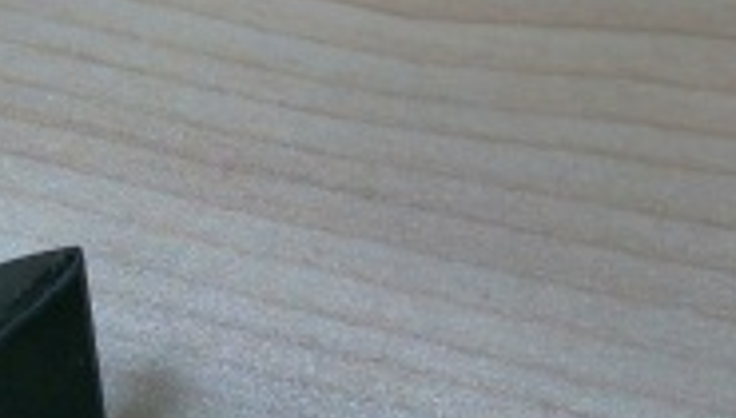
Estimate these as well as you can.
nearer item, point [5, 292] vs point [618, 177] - point [5, 292]
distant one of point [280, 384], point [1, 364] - point [280, 384]
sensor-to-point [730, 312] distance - 10.0cm
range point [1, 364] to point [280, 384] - 3.6cm
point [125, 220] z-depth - 11.2cm
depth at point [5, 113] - 12.1cm
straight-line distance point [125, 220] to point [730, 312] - 7.5cm
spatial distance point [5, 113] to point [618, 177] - 8.2cm
